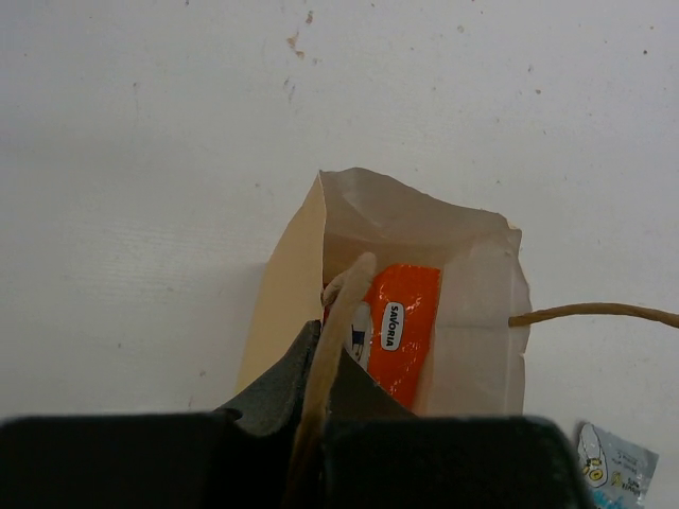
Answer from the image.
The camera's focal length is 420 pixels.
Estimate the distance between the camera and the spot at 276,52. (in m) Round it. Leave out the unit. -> 0.37
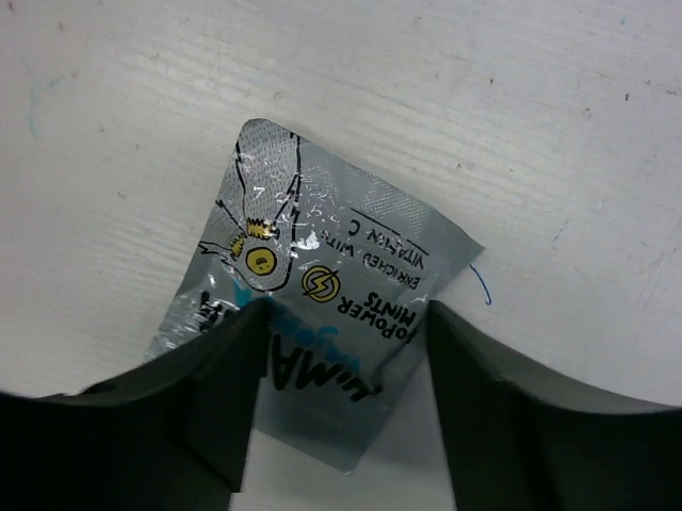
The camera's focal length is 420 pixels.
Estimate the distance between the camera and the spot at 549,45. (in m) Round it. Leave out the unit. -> 0.14
